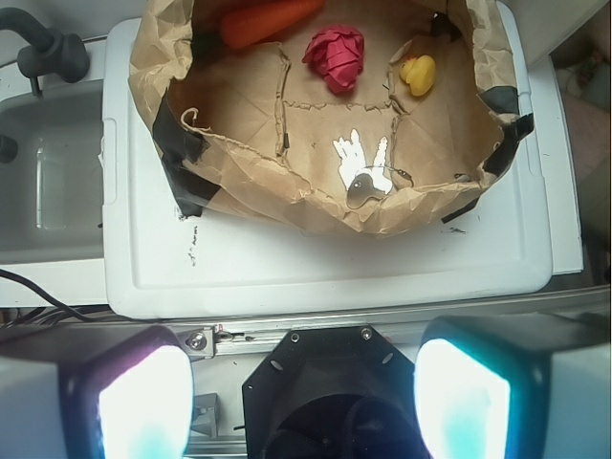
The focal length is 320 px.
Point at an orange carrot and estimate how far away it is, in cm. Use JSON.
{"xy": [247, 26], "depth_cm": 27.3}
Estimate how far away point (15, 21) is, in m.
0.222
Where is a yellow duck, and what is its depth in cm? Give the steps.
Pixel: (417, 72)
Edge pixels: (410, 58), (430, 88)
Apparent size = √((430 - 410)² + (88 - 58)²) = 36 px
Actual size ≈ 3.2 cm
Depth = focal length × actual size / apparent size = 320 × 3.2 / 36 = 28.4 cm
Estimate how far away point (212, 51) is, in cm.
29.2
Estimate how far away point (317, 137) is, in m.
0.292
